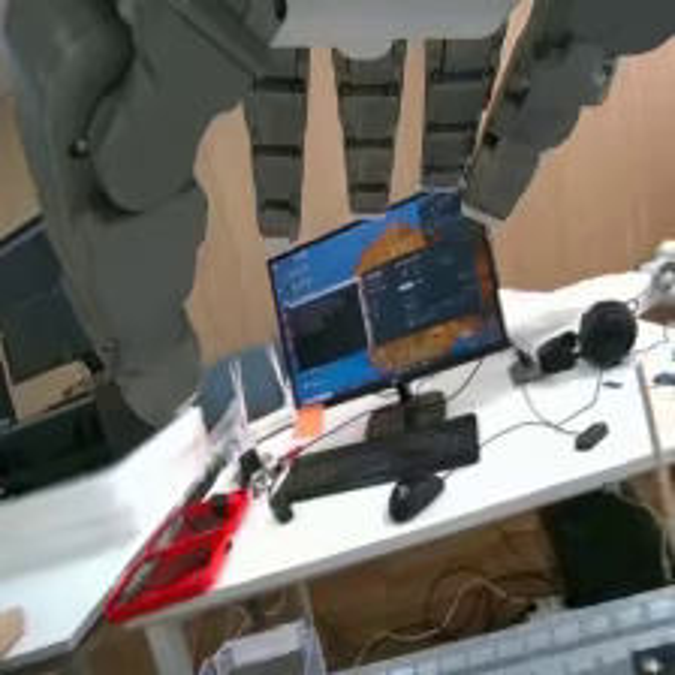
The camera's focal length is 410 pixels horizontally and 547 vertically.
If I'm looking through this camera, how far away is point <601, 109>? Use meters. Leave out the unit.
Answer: 2.226
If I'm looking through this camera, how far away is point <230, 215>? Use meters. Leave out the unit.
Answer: 2.759
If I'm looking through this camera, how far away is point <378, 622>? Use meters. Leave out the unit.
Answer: 1.629
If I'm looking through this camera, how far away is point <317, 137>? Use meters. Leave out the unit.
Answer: 2.614
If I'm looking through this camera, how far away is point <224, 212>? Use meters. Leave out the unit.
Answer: 2.764
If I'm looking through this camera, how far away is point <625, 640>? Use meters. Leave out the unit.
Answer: 0.326
